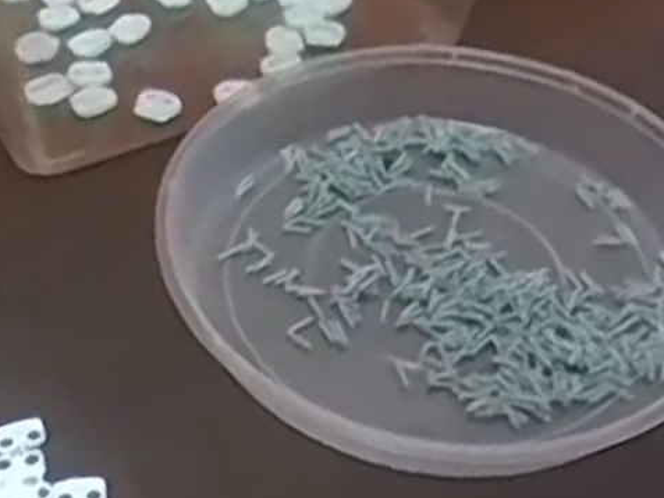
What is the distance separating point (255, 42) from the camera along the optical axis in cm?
59.4

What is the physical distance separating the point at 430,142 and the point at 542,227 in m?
0.072

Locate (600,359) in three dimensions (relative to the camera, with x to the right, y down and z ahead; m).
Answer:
(0.107, 0.044, 0.444)

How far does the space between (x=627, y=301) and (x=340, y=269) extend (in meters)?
0.122

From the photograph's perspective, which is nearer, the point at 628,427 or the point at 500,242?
the point at 628,427

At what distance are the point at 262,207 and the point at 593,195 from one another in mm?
154

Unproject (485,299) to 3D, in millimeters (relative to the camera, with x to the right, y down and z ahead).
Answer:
(64, 21, 464)

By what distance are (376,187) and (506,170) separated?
64 millimetres

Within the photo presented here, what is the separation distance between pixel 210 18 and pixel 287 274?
20.3 centimetres

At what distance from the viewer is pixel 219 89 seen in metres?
0.554

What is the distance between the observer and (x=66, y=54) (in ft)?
1.894

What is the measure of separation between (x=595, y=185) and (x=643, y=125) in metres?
0.035

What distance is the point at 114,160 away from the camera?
0.522 metres

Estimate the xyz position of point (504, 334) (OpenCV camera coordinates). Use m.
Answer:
(0.070, 0.035, 0.452)

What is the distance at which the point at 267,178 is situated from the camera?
517 millimetres

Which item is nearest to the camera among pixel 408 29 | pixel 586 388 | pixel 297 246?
pixel 586 388

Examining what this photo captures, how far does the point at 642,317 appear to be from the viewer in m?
0.463

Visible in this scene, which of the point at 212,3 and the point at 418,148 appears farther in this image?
the point at 212,3

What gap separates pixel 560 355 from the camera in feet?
1.455

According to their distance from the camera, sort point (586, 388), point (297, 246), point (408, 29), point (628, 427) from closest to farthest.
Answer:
point (628, 427) < point (586, 388) < point (297, 246) < point (408, 29)

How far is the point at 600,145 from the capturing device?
0.522m

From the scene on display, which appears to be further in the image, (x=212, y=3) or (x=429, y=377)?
(x=212, y=3)

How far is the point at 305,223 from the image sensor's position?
498 mm
